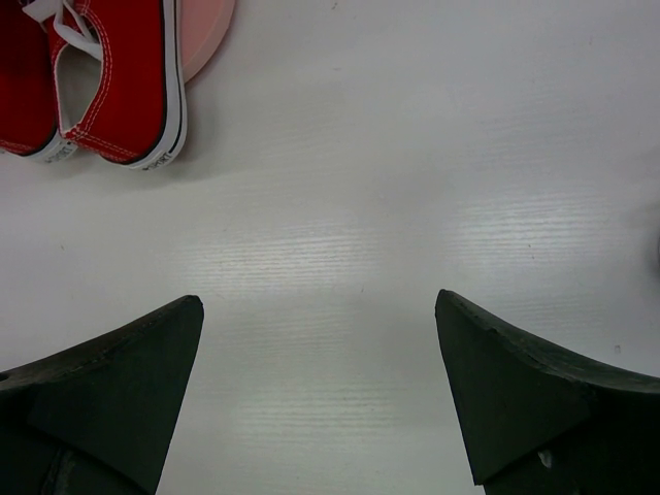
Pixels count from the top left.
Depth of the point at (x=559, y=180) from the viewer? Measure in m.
The point at (x=559, y=180) sits about 0.265m away.
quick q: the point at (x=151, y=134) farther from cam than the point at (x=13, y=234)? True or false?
False
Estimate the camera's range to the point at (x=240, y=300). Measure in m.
Its depth is about 0.311m.
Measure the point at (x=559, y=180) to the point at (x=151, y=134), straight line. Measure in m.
Close to 0.271m.
